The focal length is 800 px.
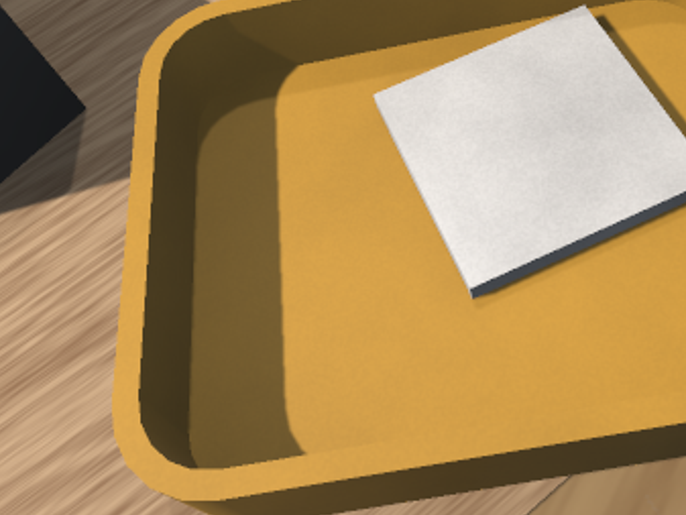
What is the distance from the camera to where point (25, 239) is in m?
0.195

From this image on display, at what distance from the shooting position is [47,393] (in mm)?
175

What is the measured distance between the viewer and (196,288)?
0.571 feet

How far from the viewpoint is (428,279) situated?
16.2 cm

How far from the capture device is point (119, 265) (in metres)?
0.185

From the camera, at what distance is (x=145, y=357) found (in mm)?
147

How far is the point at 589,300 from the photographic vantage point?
15.2 centimetres
